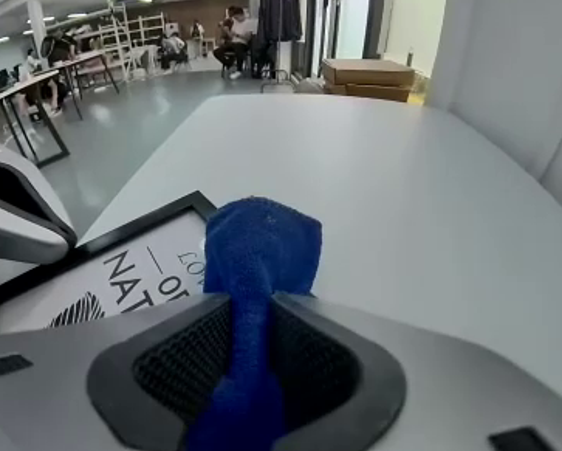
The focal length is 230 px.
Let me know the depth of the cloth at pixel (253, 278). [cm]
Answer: 11.2 cm
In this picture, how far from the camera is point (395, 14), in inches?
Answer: 37.8 in
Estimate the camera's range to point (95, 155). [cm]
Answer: 167.5 cm
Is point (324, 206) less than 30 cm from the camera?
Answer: Yes
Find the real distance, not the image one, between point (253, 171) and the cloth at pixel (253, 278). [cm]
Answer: 16.6 cm
